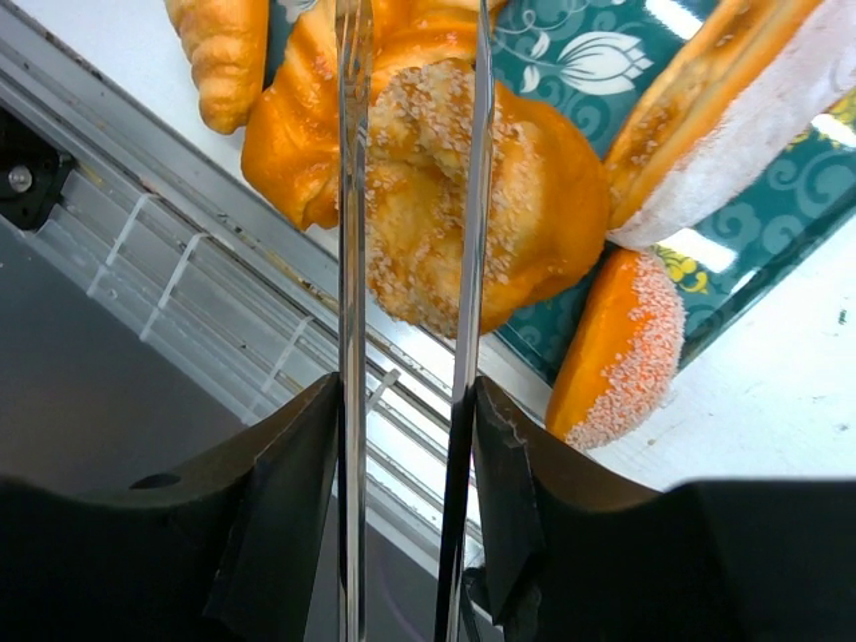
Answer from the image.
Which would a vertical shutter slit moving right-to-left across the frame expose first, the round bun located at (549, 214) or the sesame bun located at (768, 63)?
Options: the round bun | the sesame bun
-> the sesame bun
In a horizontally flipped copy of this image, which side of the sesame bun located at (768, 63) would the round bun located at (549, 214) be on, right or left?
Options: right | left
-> right
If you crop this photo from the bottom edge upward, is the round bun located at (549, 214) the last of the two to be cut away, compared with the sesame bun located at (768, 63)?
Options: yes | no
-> no
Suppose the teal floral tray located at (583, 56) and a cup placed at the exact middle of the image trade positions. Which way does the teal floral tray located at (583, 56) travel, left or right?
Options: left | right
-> left
